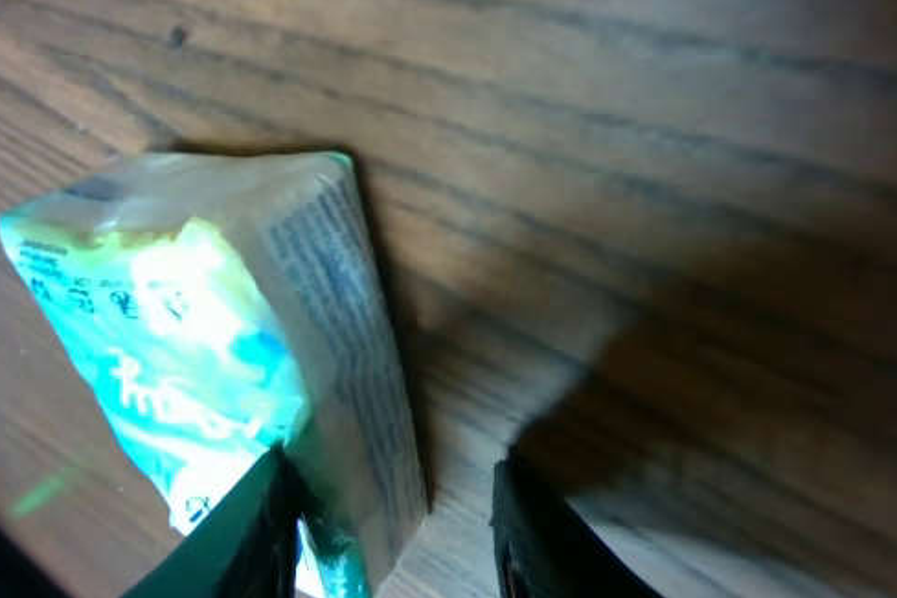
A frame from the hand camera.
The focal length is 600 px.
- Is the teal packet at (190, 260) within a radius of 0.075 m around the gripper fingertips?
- yes
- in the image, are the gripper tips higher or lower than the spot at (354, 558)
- higher
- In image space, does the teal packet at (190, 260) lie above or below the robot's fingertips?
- above
